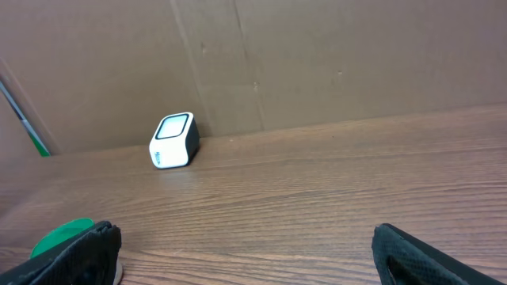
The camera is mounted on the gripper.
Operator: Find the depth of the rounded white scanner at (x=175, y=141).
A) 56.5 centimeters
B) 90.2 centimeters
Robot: A) 56.5 centimeters
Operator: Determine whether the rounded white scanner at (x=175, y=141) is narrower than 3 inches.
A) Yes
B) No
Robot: B) No
